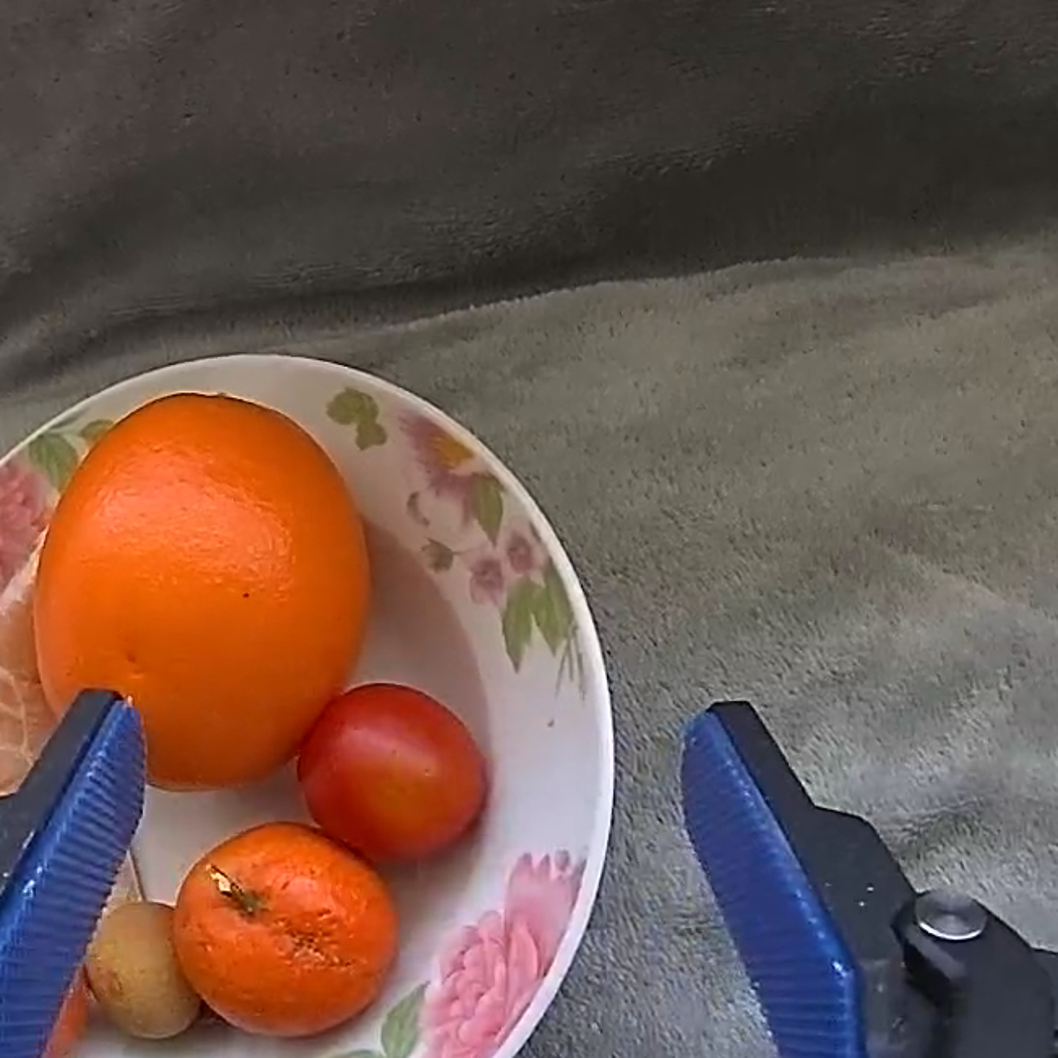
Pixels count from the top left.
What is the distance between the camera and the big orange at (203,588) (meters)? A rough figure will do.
Its depth is about 0.16 m.
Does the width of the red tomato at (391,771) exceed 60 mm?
no
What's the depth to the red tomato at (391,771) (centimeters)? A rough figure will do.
Depth: 17 cm.
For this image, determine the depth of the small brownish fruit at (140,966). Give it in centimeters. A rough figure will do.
I'd estimate 17 cm.
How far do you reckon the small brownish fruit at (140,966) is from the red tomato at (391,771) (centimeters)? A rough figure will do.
Approximately 7 cm.
